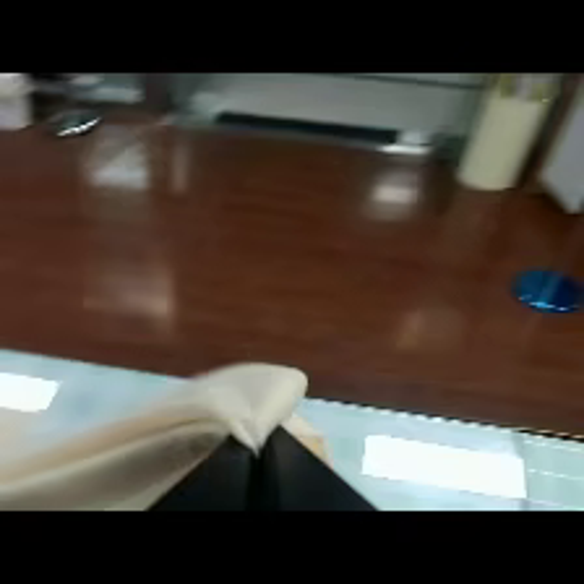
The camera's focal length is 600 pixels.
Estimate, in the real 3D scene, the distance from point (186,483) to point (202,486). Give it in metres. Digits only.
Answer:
0.004
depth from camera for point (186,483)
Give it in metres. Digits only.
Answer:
0.144
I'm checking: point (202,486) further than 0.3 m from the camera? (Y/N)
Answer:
N
